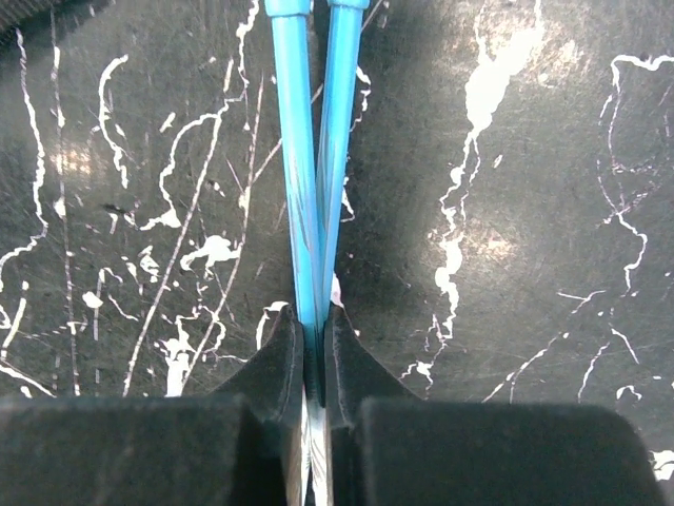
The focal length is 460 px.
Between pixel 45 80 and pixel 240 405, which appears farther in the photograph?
pixel 45 80

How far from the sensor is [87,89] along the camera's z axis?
135mm

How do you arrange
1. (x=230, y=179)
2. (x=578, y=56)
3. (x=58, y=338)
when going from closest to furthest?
(x=578, y=56) < (x=230, y=179) < (x=58, y=338)

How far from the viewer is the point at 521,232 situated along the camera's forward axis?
0.466 feet

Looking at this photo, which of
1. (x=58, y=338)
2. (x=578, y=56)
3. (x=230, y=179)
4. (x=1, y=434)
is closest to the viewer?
(x=1, y=434)

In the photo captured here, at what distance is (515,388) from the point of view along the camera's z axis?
16.6cm

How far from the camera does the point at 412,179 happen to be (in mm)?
138

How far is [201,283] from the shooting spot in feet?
0.523

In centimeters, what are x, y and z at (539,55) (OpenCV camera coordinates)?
(5.4, -5.2, 12.2)

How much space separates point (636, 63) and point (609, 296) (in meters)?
0.070

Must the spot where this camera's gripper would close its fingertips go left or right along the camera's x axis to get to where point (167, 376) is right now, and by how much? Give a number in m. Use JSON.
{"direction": "left", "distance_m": 0.061}

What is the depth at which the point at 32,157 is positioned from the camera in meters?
0.146

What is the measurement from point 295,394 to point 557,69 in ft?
0.356

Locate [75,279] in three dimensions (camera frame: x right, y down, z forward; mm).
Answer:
(-96, 10, 163)

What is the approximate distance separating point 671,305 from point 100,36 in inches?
7.62

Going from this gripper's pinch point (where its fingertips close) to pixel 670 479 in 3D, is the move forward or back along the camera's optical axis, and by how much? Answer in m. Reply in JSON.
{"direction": "forward", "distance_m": 0.028}

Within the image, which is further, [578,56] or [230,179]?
[230,179]

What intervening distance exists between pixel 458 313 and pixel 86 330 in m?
0.140

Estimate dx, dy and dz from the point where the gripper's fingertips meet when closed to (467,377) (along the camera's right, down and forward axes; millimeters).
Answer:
(53, 24, 17)

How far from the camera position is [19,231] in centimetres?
15.7

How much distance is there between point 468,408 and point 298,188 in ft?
0.272

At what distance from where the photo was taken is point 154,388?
7.15 inches

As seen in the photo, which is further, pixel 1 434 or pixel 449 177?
pixel 449 177

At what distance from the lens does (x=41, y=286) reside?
0.166 metres

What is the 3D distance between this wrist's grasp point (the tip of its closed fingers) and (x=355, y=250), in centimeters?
2.5

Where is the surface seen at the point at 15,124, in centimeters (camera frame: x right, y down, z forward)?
(-10.3, -4.1, 14.1)

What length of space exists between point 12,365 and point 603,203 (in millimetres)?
228
